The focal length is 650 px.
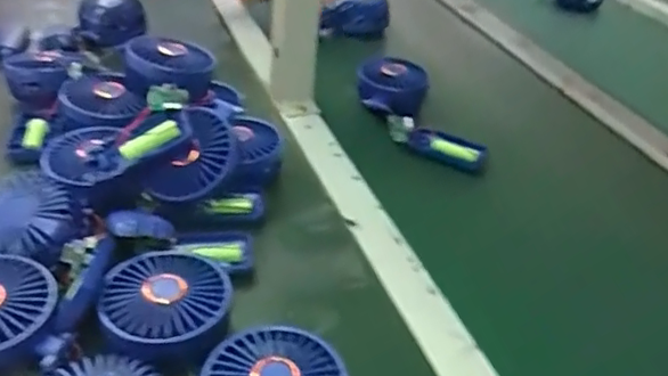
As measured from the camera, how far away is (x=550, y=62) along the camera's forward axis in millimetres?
923

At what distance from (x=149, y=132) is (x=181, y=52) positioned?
13.8 cm

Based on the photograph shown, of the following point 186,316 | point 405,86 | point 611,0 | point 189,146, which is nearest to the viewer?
point 186,316

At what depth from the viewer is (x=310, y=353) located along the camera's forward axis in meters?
0.42

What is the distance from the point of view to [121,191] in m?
0.54

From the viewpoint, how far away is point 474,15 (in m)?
1.06

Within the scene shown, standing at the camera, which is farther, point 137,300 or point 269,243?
point 269,243

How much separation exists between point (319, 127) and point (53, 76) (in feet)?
0.93

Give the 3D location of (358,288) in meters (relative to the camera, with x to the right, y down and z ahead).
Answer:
(0.020, 0.082, 0.528)

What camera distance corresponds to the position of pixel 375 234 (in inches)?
23.09

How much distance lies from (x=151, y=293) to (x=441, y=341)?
8.36 inches

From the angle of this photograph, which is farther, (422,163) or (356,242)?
(422,163)

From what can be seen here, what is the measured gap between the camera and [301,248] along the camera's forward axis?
1.884ft

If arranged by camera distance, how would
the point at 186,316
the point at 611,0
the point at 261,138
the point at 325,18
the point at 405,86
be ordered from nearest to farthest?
the point at 186,316 → the point at 261,138 → the point at 405,86 → the point at 325,18 → the point at 611,0

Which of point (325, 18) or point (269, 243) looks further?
point (325, 18)

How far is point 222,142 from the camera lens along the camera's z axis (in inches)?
21.55

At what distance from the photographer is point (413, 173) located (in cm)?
76.9

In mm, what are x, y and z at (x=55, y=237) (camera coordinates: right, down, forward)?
(-208, 37, 485)

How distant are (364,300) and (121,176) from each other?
22.4cm

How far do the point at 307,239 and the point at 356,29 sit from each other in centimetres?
46.8

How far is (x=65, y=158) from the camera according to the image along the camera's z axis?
57.0 centimetres

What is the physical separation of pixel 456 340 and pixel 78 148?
0.36 metres

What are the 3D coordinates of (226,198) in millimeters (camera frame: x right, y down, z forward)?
(-96, 10, 580)
